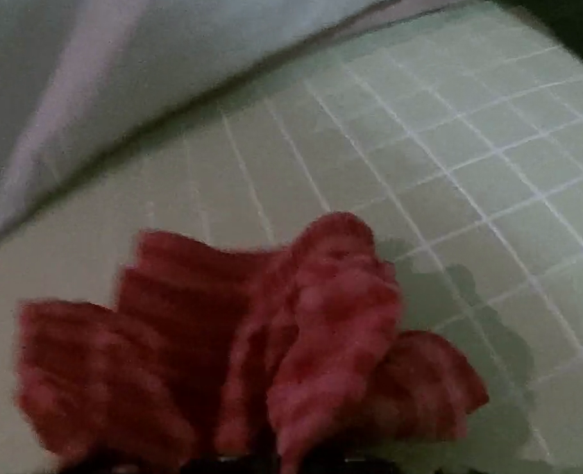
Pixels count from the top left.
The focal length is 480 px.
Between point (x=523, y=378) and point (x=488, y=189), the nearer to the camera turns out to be point (x=523, y=378).
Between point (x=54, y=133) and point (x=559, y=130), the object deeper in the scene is point (x=54, y=133).
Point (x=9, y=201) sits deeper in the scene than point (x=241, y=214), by 4.6 inches.
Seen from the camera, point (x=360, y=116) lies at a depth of 13.5 inches.
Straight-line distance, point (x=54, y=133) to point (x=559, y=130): 16.0 inches.
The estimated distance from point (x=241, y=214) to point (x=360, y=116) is 4.6 inches.
